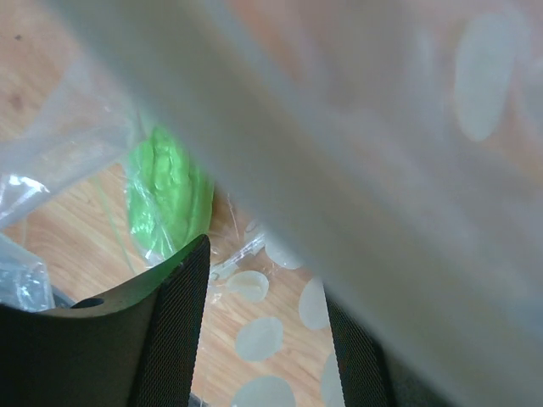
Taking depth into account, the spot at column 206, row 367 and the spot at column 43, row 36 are 10.6 inches apart.
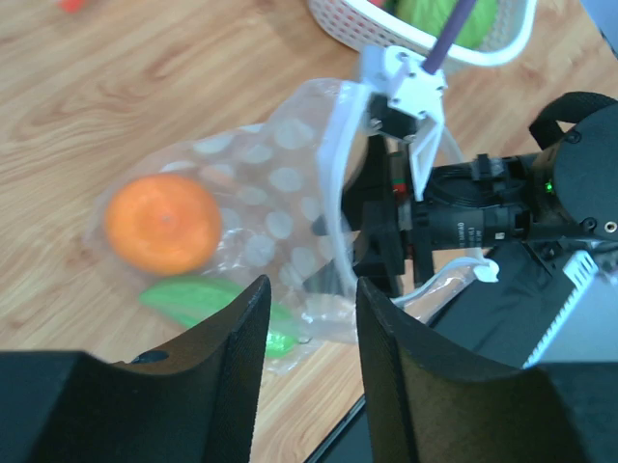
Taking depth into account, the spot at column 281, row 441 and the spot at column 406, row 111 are 12.1 inches apart.
